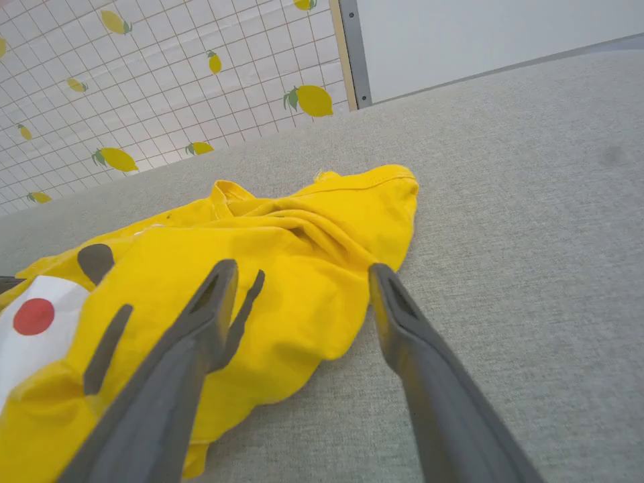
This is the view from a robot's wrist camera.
The surface at (433,203) appears at a camera distance of twenty-one centimetres.
In this image, the depth of the lemon-patterned tiled wall at (129,87) is roughly seventy-seven centimetres.
The range from the camera to the surface at (5,146) is eighty-four centimetres.
The surface at (76,104) appears at a camera distance of seventy-eight centimetres.
